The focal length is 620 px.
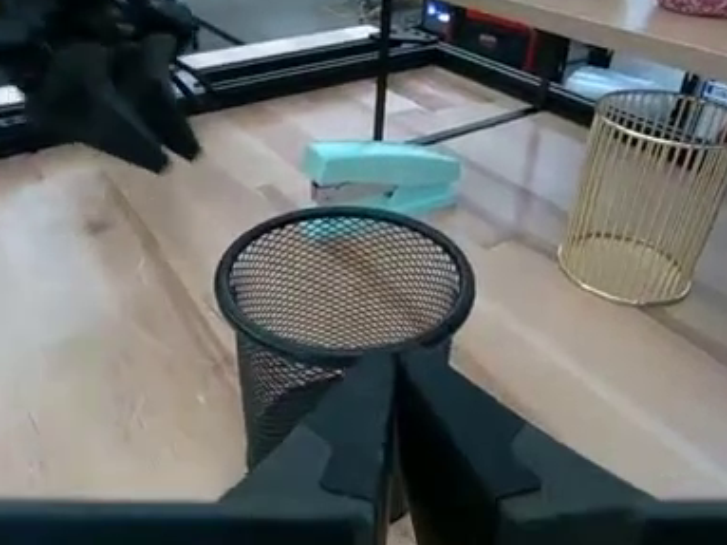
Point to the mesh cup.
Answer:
(344,306)

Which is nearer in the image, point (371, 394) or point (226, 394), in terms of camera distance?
point (371, 394)

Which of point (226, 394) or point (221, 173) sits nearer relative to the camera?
point (226, 394)

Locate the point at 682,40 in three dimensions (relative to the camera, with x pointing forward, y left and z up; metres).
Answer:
(0.294, -0.151, 0.110)

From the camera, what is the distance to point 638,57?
0.314 m

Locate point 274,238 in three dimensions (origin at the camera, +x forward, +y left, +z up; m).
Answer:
(0.238, 0.035, 0.013)

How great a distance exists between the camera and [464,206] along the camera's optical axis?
460mm

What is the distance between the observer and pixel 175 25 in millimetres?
397

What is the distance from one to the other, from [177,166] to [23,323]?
204 mm

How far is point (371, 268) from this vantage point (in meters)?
0.261

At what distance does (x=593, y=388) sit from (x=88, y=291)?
0.289m

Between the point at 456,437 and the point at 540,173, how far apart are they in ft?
1.537

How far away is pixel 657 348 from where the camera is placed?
338 mm

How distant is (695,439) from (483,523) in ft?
0.894

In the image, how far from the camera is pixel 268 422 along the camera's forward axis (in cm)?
21.8

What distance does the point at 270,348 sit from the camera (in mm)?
189

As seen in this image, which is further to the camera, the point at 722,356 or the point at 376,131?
the point at 376,131

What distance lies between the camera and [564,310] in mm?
362
